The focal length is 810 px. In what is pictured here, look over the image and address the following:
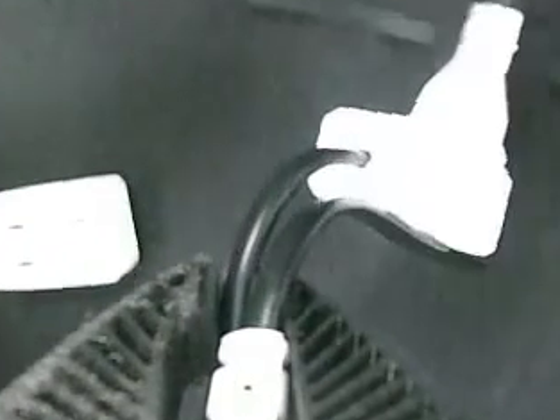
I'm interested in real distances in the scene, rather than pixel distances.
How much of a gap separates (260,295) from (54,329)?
171mm

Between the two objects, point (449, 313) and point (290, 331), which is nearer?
point (290, 331)

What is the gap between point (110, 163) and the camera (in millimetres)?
260

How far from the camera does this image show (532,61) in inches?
9.25

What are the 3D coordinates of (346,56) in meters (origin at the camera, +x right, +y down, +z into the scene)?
(0.020, -0.046, 0.241)

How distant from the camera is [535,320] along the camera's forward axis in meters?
0.256

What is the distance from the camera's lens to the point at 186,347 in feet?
0.386

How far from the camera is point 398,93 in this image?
242mm

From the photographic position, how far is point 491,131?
0.219 metres

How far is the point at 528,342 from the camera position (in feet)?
0.846

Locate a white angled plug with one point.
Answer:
(435, 142)

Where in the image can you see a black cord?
(246, 272)

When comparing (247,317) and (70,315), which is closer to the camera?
(247,317)

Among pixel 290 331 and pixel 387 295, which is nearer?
pixel 290 331

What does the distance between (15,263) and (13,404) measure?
0.164 m

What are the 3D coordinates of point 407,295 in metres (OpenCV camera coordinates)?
(0.040, 0.027, 0.259)

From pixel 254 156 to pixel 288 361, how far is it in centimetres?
14.5

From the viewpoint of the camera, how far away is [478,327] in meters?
0.259

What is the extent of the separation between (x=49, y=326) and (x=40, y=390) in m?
0.185
